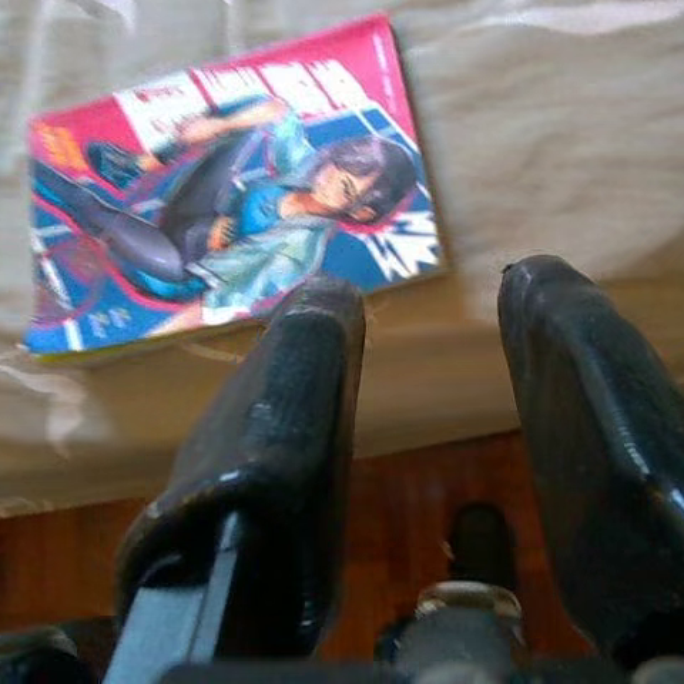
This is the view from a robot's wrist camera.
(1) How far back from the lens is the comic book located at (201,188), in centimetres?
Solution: About 29.3 centimetres.
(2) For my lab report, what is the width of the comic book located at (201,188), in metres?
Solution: That'd be about 0.208 metres.
